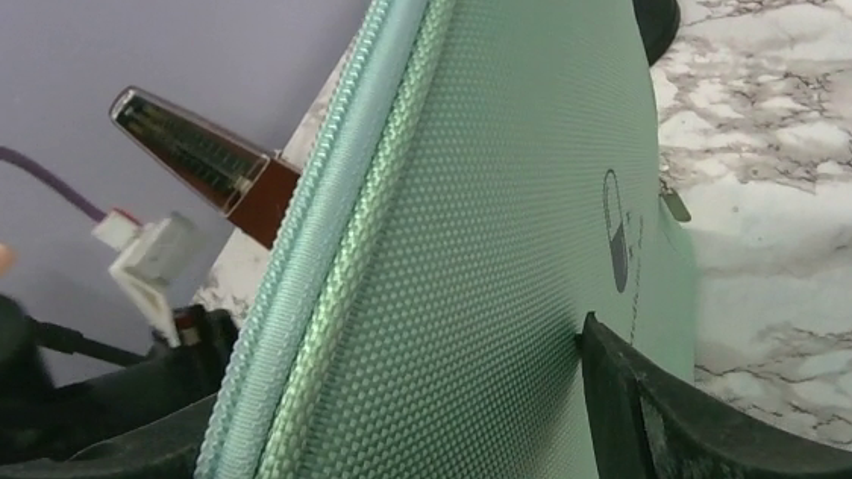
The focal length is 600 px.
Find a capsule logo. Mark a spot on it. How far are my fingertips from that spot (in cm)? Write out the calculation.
Where the fingertips would meet: at (464, 336), depth ≈ 14.9 cm
Capsule logo: at (611, 185), depth ≈ 16.9 cm
Ahead = object depth - fingertip depth = 16.9 - 14.9 = 2.0 cm
Right of the fingertips ≈ 4.1 cm
Down from the fingertips ≈ -4.0 cm
Distance = sqrt(ahead^2 + right^2 + down^2) = sqrt(2.0^2 + 4.1^2 + (-4.0)^2) = 6.1 cm
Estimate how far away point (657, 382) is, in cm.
10.3
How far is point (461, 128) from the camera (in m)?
0.102
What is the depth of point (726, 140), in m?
0.415
